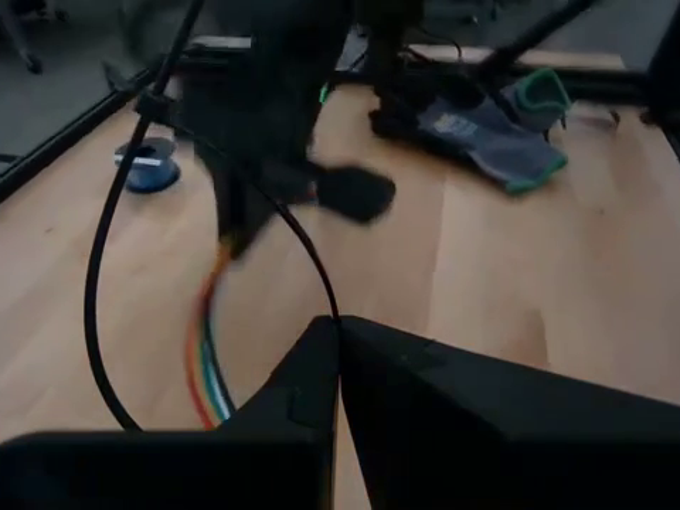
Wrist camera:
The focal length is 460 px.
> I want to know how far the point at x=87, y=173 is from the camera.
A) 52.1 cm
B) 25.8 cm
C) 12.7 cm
A
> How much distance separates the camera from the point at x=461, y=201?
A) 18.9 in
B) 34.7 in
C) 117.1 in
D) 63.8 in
A
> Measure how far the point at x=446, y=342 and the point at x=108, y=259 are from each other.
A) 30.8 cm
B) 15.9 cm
A
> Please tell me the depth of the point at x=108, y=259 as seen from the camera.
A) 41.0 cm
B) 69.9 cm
A
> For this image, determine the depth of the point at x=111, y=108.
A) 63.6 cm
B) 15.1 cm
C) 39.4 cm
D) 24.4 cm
A
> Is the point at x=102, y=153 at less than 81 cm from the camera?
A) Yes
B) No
A
